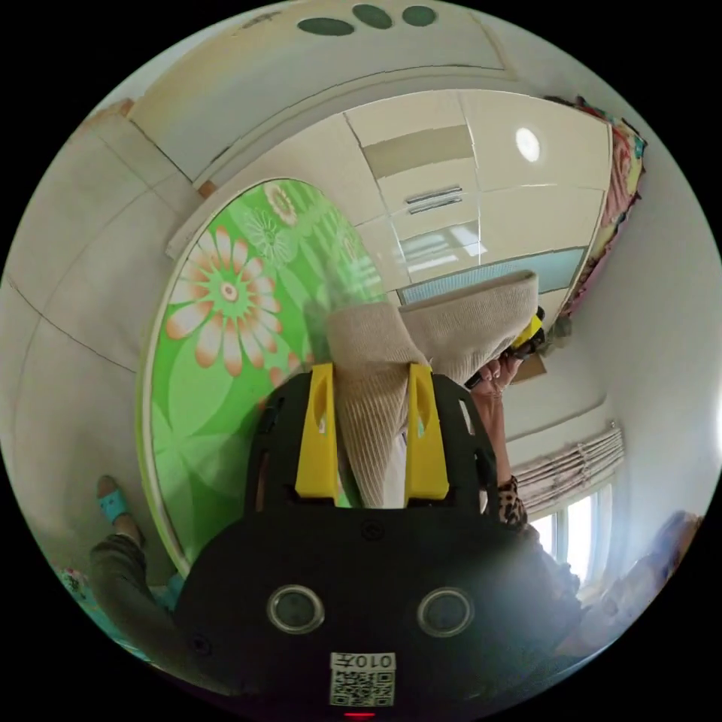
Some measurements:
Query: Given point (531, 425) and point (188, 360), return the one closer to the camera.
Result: point (188, 360)
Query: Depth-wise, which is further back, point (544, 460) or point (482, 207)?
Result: point (544, 460)
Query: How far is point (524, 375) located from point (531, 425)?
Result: 25.0 inches
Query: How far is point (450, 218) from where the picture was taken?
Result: 35.0 inches
